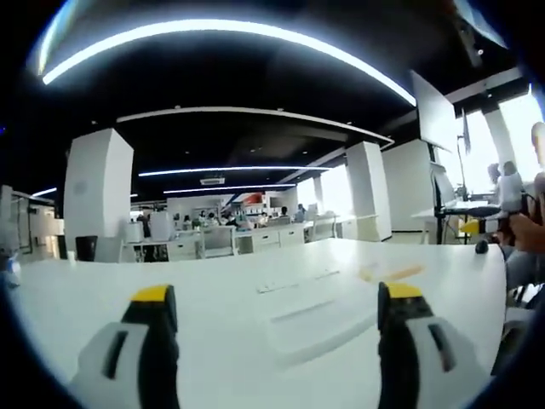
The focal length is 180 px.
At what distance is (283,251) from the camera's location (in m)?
1.063

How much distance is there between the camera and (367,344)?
19.0 centimetres

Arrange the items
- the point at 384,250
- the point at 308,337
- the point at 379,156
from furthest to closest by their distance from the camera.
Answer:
the point at 379,156 → the point at 384,250 → the point at 308,337

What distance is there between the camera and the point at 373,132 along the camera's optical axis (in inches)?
154.18

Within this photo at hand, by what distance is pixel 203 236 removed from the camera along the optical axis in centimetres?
216.1

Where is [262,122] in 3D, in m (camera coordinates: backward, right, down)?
(-3.294, -0.261, -1.620)

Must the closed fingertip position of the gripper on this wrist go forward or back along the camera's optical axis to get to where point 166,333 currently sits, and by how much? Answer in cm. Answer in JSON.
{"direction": "back", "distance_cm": 7.3}

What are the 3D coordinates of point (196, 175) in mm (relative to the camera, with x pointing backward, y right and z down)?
(-5257, -2521, -894)

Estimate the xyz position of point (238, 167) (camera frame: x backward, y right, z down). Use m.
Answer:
(-5.346, -1.159, -1.125)

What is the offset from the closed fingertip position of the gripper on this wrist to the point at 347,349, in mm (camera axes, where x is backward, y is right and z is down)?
(-69, 113, 175)

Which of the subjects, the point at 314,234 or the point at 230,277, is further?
the point at 314,234

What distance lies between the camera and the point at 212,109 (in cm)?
251.9

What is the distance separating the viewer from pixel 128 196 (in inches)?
101.14

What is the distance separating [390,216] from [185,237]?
5278 millimetres

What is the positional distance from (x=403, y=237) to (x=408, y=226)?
1.812ft

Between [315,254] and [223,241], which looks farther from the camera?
[223,241]

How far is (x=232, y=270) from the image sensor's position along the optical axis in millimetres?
744

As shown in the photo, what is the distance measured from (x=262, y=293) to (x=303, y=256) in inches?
17.55

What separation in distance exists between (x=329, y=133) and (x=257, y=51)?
9.146ft

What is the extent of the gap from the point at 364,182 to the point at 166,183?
614.0cm

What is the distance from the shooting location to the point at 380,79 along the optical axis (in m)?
1.727

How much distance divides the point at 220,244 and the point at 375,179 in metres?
4.002

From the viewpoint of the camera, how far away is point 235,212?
5.463 metres

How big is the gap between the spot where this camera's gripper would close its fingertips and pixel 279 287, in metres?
0.437

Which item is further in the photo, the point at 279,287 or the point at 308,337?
the point at 279,287

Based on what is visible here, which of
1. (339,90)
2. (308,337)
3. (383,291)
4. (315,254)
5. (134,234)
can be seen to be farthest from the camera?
(339,90)

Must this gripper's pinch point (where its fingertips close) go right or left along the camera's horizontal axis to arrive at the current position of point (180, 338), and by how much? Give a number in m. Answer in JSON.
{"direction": "left", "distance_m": 0.180}
